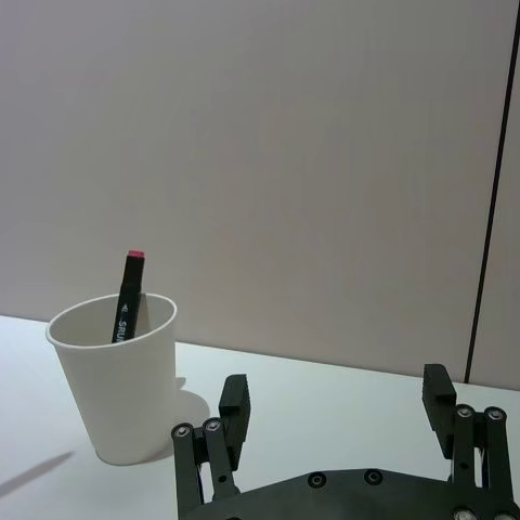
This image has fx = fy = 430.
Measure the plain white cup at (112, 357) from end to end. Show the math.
Real size: about 13.3 cm
Endpoints: (112, 295), (112, 464)
Size in pixels = 464 - 295 = 169 px
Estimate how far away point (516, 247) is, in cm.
37.0
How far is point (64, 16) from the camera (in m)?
0.392
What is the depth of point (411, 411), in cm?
39.2
